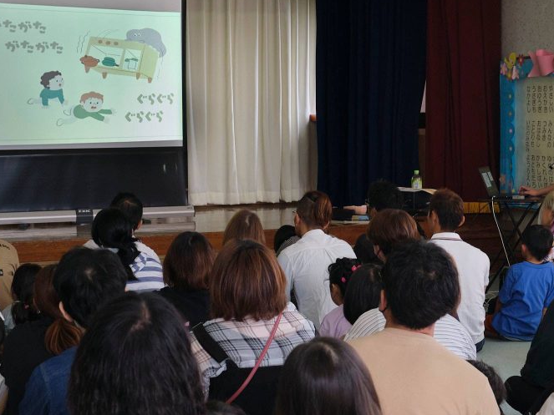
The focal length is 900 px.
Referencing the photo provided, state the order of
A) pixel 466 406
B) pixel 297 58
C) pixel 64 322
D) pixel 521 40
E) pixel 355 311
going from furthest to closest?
pixel 297 58
pixel 521 40
pixel 355 311
pixel 64 322
pixel 466 406

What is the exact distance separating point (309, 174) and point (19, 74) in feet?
9.03

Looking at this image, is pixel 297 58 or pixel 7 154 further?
pixel 297 58

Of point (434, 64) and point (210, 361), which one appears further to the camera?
point (434, 64)

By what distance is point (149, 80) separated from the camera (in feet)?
23.6

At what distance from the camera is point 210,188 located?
8.09 metres

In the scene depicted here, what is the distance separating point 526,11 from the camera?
6794mm

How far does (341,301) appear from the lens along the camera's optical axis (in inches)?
127

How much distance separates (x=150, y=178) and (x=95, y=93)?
2.59 feet

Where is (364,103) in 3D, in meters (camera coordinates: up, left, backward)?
(0.86, -0.73, -7.42)

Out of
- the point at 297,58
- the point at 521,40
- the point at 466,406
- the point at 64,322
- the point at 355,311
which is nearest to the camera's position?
the point at 466,406

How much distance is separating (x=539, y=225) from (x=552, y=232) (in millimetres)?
240

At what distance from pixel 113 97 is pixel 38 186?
35.6 inches

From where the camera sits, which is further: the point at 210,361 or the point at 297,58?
the point at 297,58

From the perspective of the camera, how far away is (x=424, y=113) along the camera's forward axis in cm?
784

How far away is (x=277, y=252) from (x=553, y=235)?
5.08 feet

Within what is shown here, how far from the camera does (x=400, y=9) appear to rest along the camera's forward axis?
7.22 metres

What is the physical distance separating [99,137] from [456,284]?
547 centimetres

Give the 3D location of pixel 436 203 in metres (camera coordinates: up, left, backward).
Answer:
(0.02, -0.74, -4.13)

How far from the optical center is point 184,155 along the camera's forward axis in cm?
731

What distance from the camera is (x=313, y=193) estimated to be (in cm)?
402

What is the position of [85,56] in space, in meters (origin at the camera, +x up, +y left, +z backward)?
(1.17, 1.48, -7.05)

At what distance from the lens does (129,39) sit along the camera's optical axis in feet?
23.3
